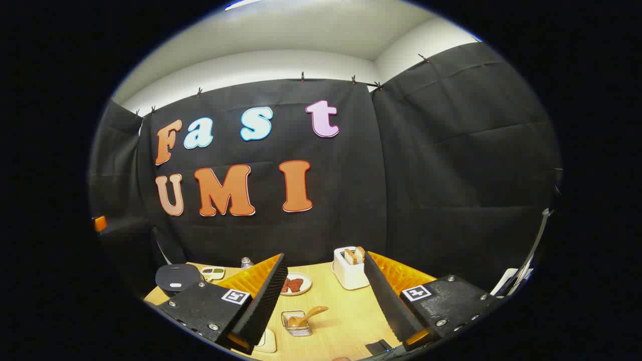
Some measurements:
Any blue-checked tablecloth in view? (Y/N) N
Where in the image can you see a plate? (293, 285)
